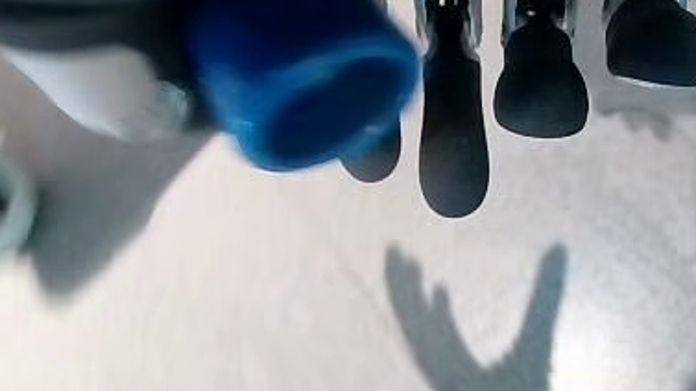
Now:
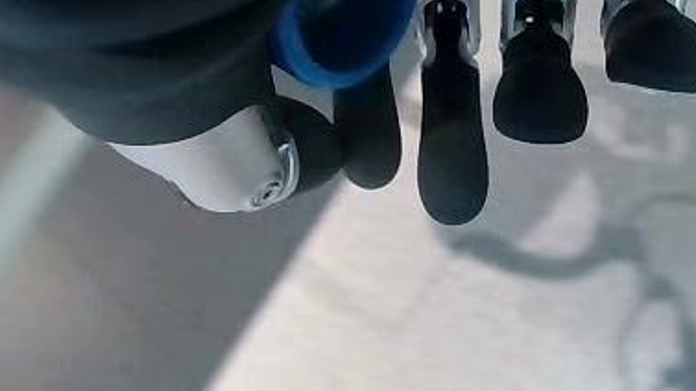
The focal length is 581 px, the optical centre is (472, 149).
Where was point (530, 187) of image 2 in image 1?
out of view
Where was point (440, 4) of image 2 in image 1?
on the gripper
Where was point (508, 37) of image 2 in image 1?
on the gripper
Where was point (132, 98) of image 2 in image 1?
on the gripper
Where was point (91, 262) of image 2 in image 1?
out of view
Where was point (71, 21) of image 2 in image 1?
on the gripper
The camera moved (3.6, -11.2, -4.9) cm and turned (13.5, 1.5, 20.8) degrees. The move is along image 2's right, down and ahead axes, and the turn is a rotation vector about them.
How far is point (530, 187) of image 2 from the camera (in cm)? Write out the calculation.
Match in image 1: out of view, so can't triangulate
Estimated depth ≈ 48.8 cm
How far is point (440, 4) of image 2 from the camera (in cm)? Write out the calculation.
Match in image 1: it moves with the camera, so can't triangulate
Estimated depth ≈ 13.3 cm
